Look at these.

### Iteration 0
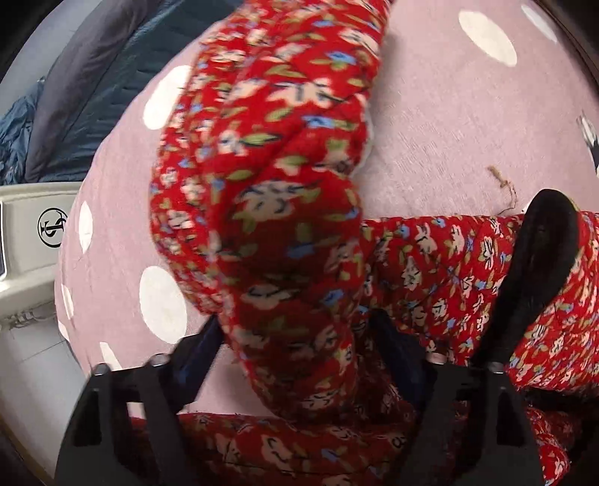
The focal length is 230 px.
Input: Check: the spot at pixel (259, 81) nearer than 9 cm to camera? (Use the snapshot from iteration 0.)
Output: Yes

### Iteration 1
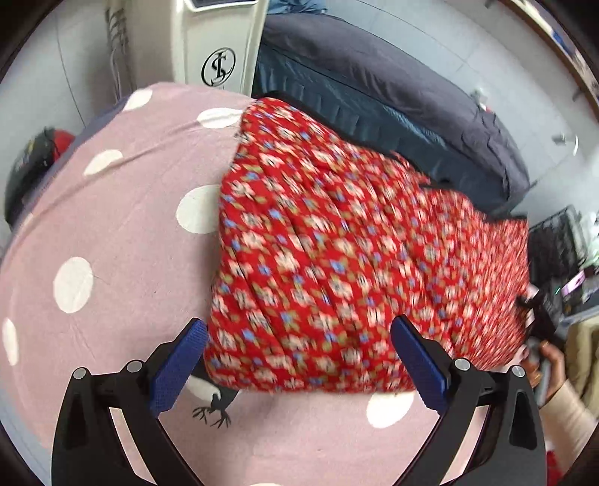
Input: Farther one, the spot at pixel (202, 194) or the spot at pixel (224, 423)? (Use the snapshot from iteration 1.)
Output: The spot at pixel (202, 194)
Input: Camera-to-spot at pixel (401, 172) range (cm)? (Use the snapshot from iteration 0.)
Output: 13.4 cm
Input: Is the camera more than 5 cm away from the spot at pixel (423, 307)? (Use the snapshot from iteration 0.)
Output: Yes
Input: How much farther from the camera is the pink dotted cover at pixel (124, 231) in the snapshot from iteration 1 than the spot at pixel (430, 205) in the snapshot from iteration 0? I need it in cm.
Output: 7.4 cm
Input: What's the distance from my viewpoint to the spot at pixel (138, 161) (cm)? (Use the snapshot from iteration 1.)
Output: 23.7 cm
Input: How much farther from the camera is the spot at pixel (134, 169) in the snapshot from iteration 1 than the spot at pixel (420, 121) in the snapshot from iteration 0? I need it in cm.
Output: 10.9 cm
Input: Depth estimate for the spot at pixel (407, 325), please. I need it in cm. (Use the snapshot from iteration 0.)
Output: 12.0 cm
